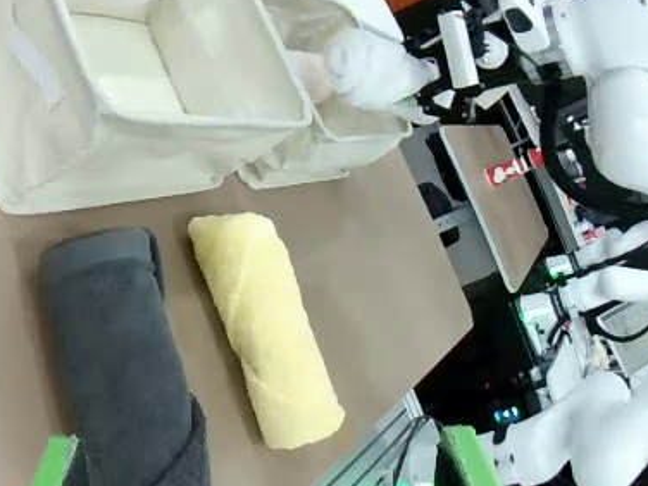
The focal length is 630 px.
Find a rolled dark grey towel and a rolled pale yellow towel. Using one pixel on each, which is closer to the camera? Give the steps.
Rolled dark grey towel: pixel (126, 385), depth ≈ 38.7 cm
Rolled pale yellow towel: pixel (264, 324), depth ≈ 53.9 cm
Compare the depths: 38.7 < 53.9
Closer: rolled dark grey towel
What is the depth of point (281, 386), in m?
0.530
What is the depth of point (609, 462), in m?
0.780
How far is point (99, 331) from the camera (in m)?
0.392
